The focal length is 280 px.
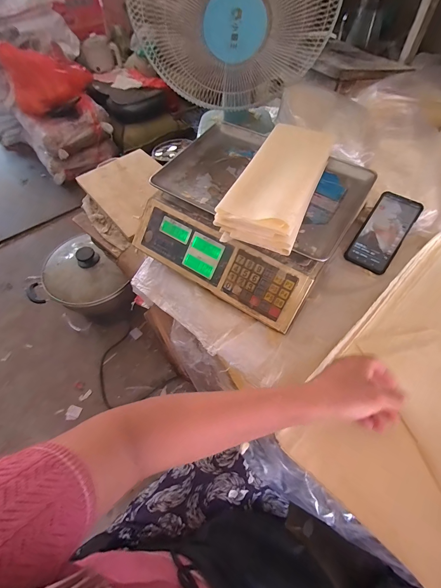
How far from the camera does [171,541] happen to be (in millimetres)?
391

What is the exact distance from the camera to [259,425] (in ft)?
0.956

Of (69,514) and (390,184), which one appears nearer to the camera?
(69,514)

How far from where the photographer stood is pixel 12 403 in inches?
36.29

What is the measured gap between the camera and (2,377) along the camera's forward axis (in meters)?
0.951

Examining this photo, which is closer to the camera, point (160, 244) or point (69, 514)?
point (69, 514)

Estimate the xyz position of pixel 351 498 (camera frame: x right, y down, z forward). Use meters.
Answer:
(0.145, 0.226, 0.310)

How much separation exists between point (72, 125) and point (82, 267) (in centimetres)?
88.5

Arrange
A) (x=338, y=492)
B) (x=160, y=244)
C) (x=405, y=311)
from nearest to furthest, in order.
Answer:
(x=338, y=492) < (x=405, y=311) < (x=160, y=244)

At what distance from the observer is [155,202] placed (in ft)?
1.683

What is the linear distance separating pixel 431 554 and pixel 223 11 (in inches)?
33.17

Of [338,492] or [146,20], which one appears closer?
[338,492]

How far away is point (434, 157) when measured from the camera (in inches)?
21.58

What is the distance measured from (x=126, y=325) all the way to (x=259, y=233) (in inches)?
31.28

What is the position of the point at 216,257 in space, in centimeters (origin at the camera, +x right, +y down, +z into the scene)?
(-0.7, -6.1, 47.8)

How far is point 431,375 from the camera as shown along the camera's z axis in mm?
379

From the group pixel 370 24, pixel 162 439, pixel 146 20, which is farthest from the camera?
pixel 370 24

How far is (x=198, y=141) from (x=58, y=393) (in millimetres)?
898

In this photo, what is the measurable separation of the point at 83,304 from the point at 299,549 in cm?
77.9

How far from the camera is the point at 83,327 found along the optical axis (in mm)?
1059

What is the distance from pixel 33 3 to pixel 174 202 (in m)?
1.763

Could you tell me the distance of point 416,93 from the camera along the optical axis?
25.38 inches

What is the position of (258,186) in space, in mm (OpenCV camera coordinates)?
(56, -158, 416)
